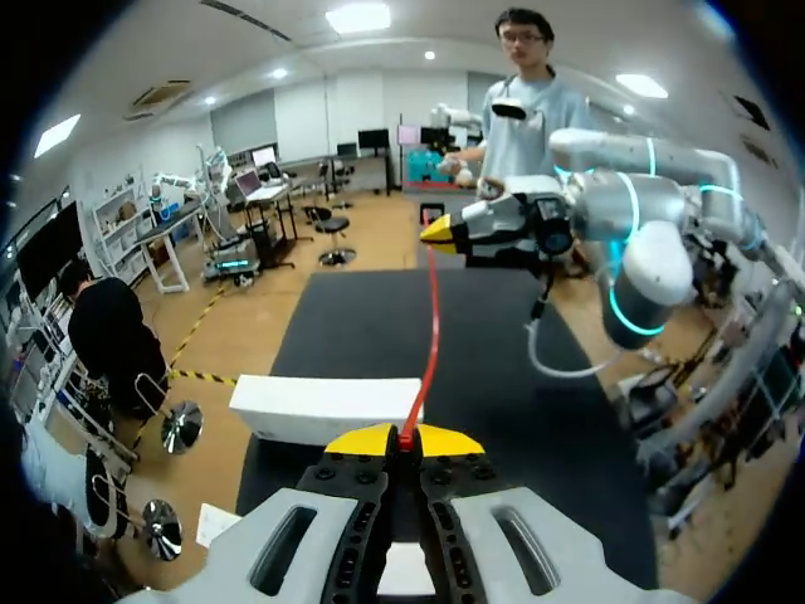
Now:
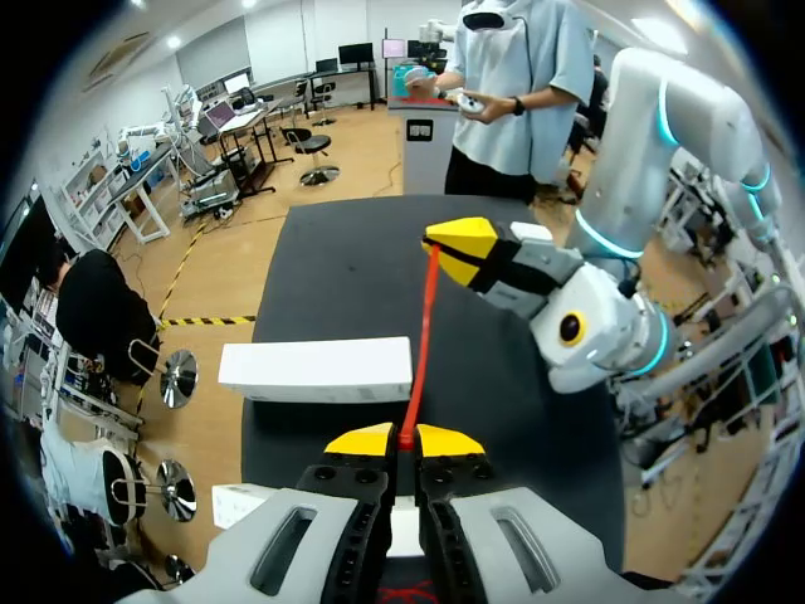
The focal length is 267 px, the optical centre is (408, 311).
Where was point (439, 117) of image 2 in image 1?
[450, 201]
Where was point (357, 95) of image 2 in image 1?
[374, 180]
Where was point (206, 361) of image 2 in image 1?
[212, 418]
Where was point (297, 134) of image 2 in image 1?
[318, 212]
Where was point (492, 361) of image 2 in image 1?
[502, 412]
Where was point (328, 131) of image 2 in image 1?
[347, 214]
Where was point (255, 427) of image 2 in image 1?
[258, 463]
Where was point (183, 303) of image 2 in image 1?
[195, 359]
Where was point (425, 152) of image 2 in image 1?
hidden
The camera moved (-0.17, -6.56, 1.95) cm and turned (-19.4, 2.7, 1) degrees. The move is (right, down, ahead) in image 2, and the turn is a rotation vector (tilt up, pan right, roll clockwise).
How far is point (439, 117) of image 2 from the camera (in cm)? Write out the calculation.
In image 1: (450, 201)
Lens distortion: too large to triangulate
Estimated depth ≈ 124.7 cm
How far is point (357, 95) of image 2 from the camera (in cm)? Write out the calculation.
In image 1: (374, 180)
Lens distortion: too large to triangulate
Estimated depth ≈ 335.0 cm
